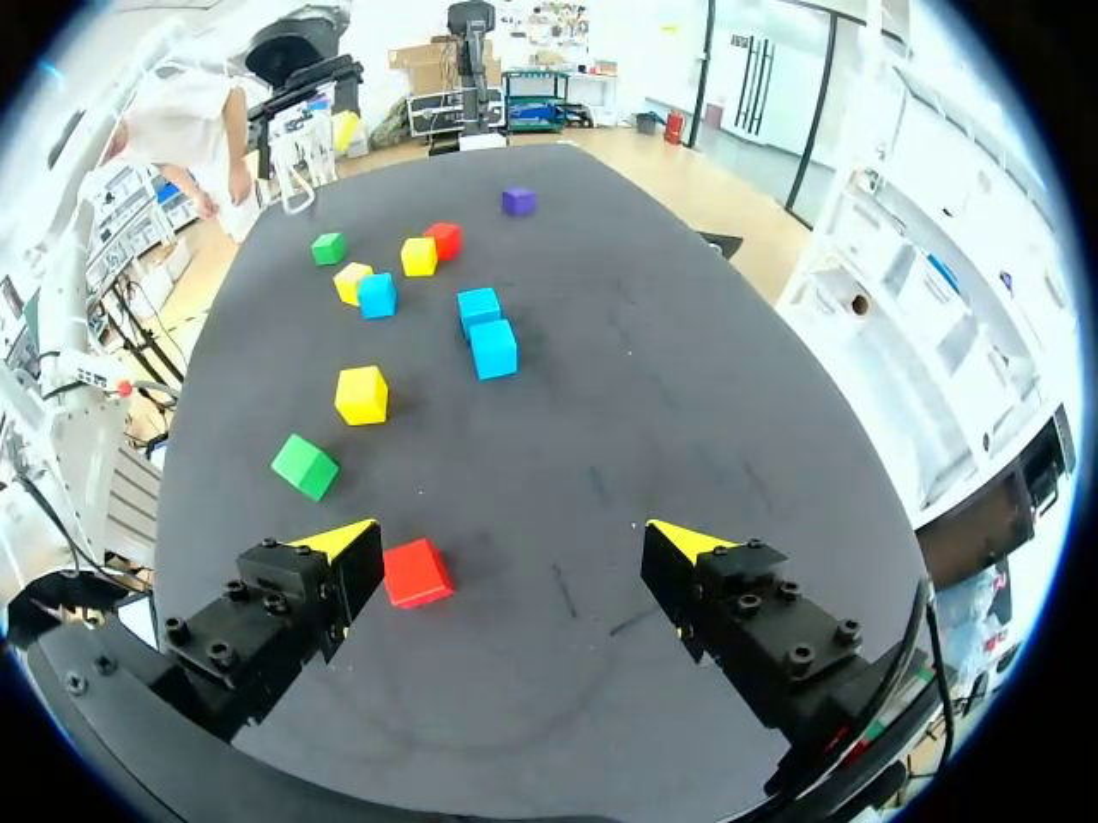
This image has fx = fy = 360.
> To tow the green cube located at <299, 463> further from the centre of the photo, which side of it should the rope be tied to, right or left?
left
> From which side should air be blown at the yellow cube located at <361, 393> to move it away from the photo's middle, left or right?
right
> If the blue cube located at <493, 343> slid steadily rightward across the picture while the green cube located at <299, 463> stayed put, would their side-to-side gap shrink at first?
no
